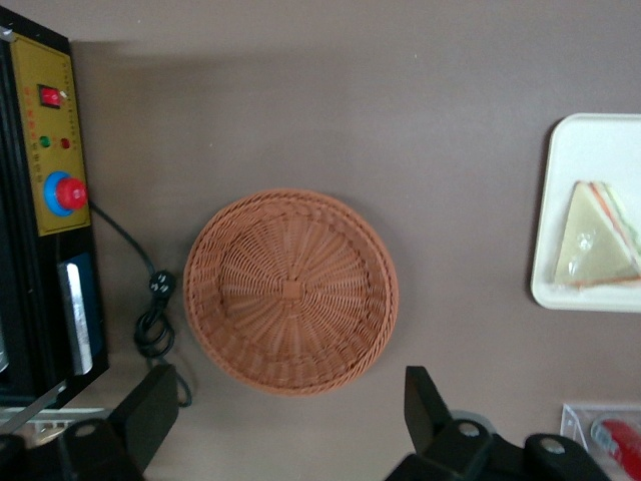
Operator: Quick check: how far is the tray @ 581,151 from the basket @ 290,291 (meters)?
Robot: 0.438 m
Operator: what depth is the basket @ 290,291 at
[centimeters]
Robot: 56.3 cm
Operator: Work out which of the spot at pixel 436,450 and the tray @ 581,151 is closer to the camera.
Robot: The spot at pixel 436,450
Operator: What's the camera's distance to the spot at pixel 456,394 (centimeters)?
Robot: 59.7 cm
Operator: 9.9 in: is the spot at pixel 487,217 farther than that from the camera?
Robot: Yes
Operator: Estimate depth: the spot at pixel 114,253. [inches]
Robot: 23.0 in
